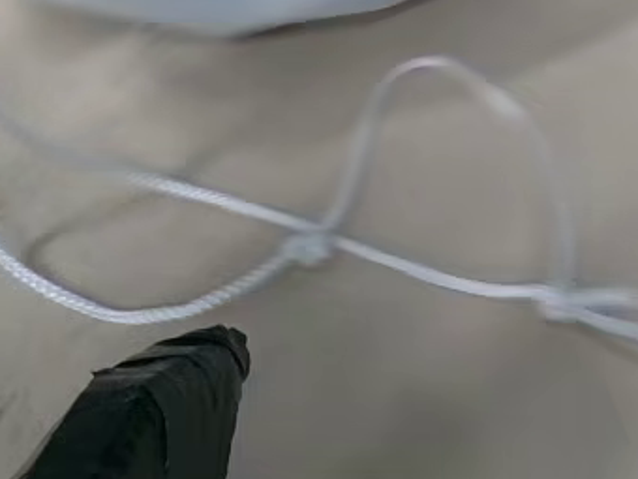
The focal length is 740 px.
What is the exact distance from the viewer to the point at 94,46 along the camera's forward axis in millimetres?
210

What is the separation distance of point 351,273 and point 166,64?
0.08 metres

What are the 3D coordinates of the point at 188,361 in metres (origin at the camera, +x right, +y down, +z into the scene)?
(-0.015, 0.014, 0.088)

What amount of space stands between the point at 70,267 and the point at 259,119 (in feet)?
0.19

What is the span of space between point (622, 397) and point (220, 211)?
0.10m

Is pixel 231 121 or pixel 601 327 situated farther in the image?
pixel 231 121

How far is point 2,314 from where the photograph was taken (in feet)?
0.52

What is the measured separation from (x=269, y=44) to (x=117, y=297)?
83 millimetres

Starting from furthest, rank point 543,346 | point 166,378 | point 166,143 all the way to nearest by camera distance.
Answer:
1. point 166,143
2. point 543,346
3. point 166,378

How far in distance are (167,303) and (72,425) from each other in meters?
0.09

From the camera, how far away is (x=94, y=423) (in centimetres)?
7.1

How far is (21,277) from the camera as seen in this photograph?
165 mm

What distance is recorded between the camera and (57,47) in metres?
0.21

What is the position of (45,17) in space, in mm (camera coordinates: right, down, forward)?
(-74, -60, 217)

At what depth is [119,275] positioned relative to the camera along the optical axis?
0.539 feet

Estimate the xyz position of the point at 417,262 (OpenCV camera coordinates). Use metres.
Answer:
(0.022, 0.005, 0.158)

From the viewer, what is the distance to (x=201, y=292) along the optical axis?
0.16 meters

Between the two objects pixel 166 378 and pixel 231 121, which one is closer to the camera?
pixel 166 378

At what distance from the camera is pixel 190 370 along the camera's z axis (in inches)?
3.41

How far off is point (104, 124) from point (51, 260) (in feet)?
0.14

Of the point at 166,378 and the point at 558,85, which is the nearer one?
the point at 166,378

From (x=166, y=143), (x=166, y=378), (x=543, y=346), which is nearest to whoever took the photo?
(x=166, y=378)

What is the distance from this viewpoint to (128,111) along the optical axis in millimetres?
195
